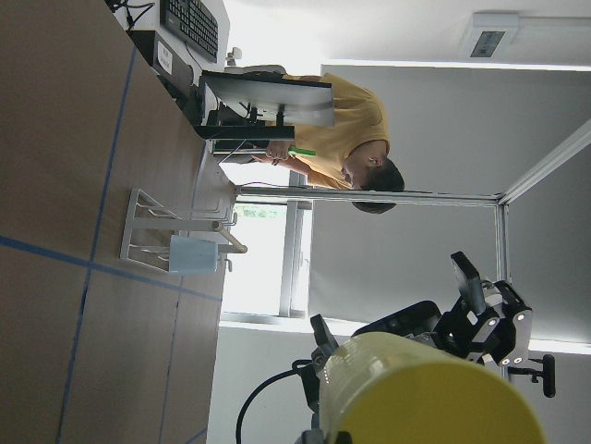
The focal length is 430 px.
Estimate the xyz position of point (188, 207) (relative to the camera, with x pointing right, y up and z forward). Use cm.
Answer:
(-27.2, 4.2, 108.9)

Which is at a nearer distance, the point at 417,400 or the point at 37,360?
the point at 417,400

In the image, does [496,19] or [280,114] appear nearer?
[280,114]

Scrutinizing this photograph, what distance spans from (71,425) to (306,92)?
2.789 ft

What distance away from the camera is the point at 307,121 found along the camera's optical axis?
138.5 cm

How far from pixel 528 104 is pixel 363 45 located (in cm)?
110.3

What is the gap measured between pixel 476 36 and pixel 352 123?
4.124 feet

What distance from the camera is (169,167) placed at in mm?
958

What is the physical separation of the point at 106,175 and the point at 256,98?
572 mm

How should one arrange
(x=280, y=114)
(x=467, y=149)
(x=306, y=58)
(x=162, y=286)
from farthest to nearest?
(x=306, y=58)
(x=467, y=149)
(x=280, y=114)
(x=162, y=286)

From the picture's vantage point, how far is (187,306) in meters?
1.131

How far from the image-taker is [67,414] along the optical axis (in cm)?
63.6

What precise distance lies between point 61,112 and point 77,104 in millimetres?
39

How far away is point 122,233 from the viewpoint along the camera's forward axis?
77.1 centimetres

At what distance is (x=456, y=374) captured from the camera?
260 mm

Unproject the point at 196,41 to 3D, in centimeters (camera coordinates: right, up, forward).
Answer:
(-30.3, 55.5, 130.2)

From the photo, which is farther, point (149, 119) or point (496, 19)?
point (496, 19)

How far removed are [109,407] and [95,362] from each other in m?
0.109

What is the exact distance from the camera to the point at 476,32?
2371 millimetres

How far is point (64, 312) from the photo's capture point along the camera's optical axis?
0.616 meters

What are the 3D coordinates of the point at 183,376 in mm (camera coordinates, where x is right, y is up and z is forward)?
(-293, -397, 1118)

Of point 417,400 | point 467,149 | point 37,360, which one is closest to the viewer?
point 417,400

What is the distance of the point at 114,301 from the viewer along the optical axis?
755 millimetres
